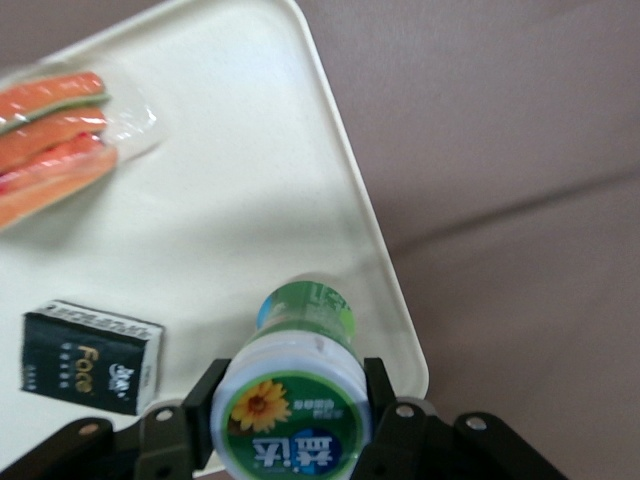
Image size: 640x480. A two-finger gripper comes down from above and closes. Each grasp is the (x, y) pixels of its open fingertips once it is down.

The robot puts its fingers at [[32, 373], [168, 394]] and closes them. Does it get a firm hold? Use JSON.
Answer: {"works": true}

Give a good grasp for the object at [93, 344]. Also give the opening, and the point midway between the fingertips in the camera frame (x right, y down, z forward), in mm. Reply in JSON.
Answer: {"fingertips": [[142, 422], [168, 305]], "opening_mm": 90, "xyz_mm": [-108, 81, 244]}

